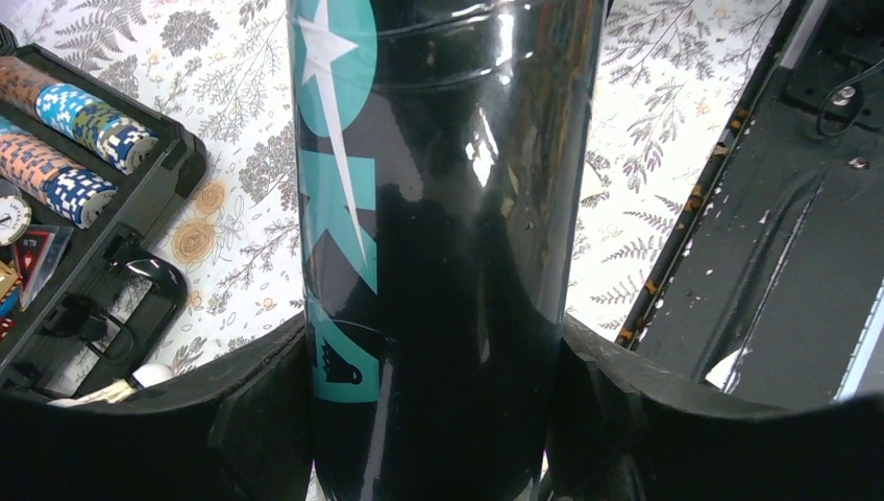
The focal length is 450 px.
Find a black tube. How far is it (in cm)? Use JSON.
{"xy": [443, 117], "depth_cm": 7.1}
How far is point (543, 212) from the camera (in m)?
0.08
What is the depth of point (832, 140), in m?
0.33
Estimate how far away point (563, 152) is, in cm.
8.0
